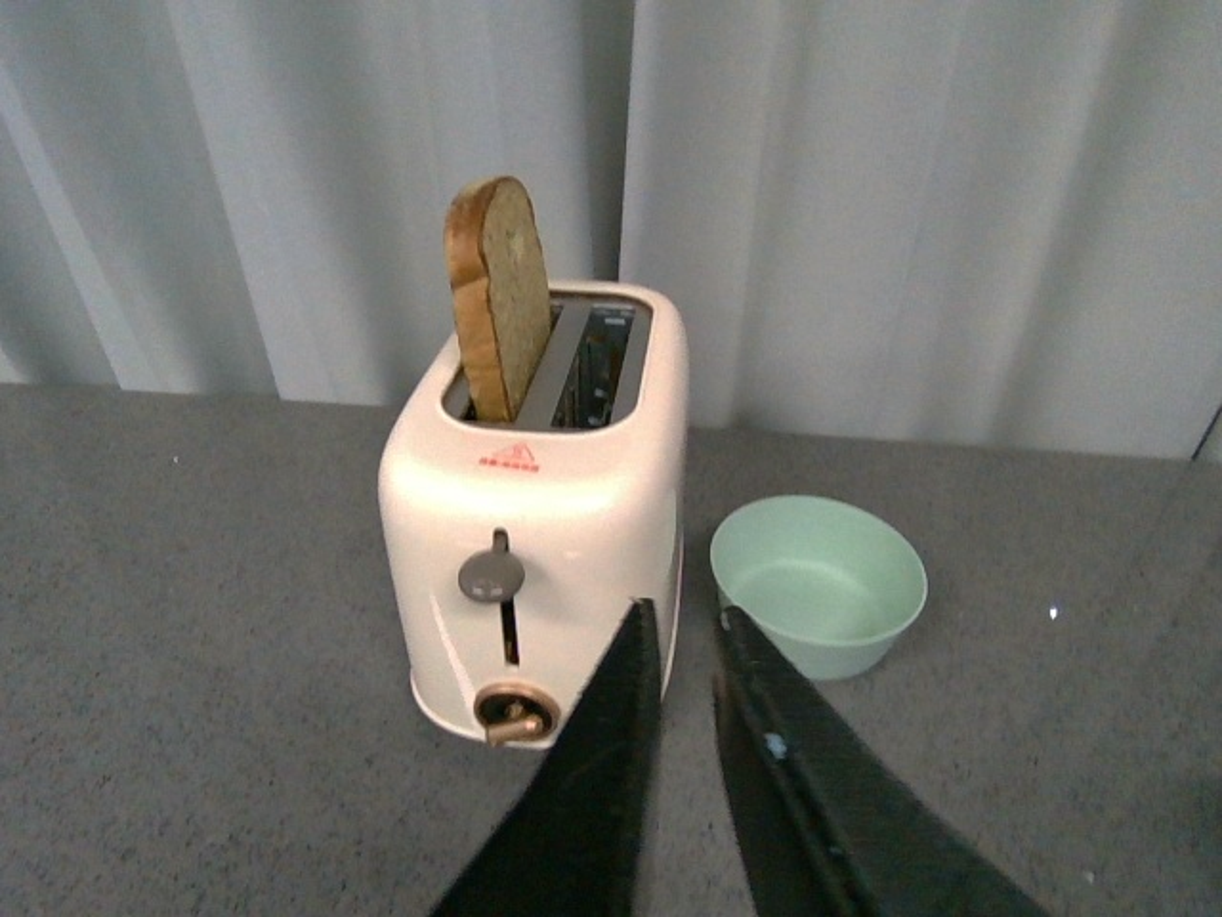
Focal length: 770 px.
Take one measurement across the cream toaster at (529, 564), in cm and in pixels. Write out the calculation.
Actual size ~ 17.3 cm
Edge pixels: (524, 743), (535, 371)
Size in pixels = sqrt((535 - 524)**2 + (743 - 371)**2) = 372 px
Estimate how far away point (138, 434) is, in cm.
63.1
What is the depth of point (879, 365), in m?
0.60
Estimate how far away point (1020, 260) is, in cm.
53.3
